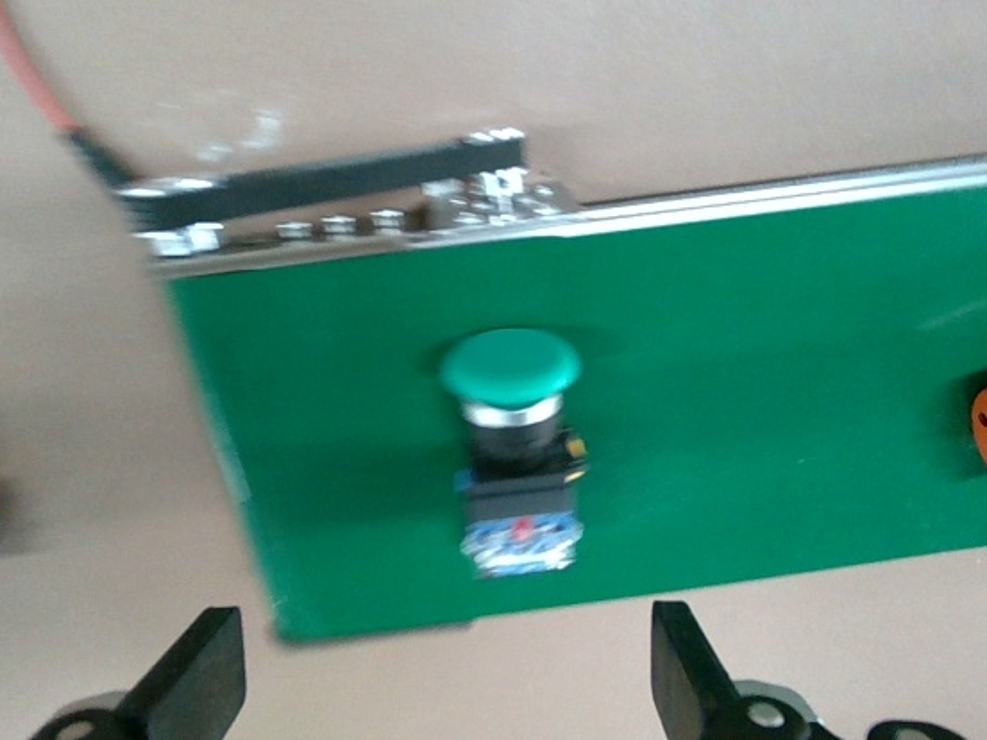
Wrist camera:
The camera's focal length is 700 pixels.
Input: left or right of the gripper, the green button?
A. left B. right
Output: B.
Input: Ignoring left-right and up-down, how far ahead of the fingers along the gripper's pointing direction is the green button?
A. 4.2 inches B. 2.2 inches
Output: B.
